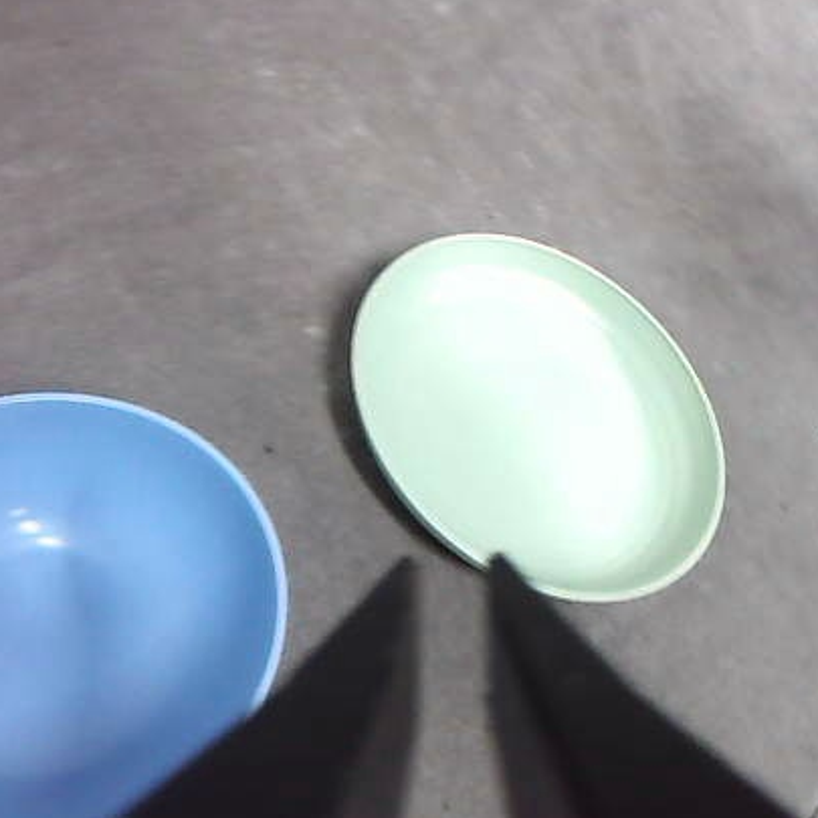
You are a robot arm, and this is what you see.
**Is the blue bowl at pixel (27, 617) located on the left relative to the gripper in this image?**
Yes

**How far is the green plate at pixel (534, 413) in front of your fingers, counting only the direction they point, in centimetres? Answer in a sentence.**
The forward distance from the fingertips along the gripper's axis to the green plate at pixel (534, 413) is 32.0 cm.

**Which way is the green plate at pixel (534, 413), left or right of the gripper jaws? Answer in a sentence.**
Relative to my fingers, the green plate at pixel (534, 413) is on my right.

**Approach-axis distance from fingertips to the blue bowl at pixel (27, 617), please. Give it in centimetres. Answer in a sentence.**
Counting only the direction the gripper points, the blue bowl at pixel (27, 617) is ahead of the jaw tips by 15.8 cm.

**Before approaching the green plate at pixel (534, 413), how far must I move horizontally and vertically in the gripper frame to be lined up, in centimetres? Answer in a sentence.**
To line the gripper up with the green plate at pixel (534, 413) in its own frame, it should move 3.9 cm right and 11.5 cm down.

